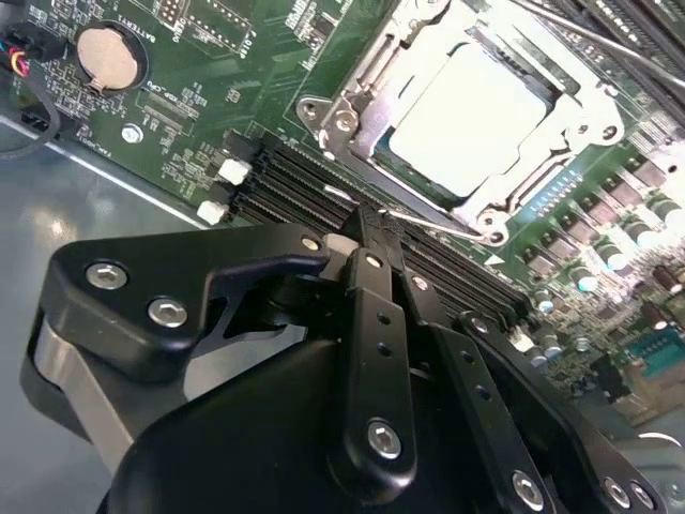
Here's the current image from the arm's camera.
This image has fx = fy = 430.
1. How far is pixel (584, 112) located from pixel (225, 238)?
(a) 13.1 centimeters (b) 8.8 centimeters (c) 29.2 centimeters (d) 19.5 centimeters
(a) 13.1 centimeters
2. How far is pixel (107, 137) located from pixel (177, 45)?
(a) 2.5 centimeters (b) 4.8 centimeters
(b) 4.8 centimeters
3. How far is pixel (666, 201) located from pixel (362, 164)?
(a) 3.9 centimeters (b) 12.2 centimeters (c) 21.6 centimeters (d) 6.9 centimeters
(b) 12.2 centimeters
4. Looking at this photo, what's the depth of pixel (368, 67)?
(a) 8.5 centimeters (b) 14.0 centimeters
(b) 14.0 centimeters
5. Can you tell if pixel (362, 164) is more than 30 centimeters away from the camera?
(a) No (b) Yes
(a) No
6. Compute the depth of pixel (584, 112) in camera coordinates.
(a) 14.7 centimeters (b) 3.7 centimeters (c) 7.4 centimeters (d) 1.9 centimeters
(a) 14.7 centimeters
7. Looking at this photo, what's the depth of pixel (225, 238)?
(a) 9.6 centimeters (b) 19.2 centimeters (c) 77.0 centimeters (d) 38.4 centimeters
(a) 9.6 centimeters
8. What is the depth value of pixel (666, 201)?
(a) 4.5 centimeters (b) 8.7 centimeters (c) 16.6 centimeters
(c) 16.6 centimeters
